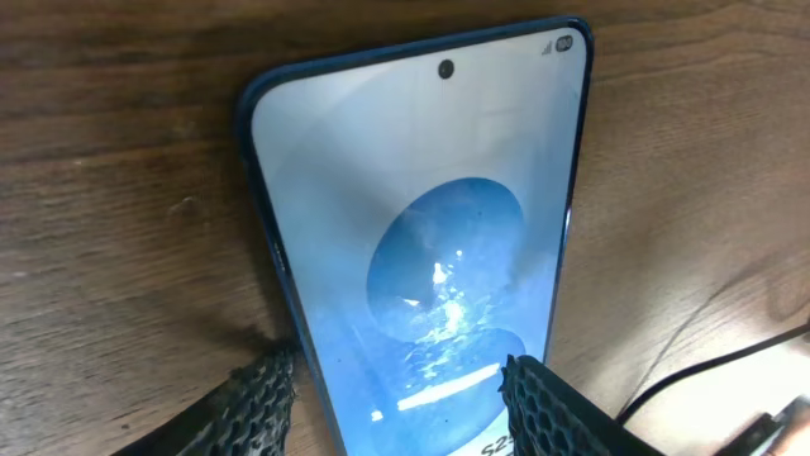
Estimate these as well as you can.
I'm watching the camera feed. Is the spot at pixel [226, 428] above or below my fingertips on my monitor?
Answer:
Below
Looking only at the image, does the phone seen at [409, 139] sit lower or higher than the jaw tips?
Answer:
Higher
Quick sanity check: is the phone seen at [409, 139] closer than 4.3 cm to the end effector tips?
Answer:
Nope
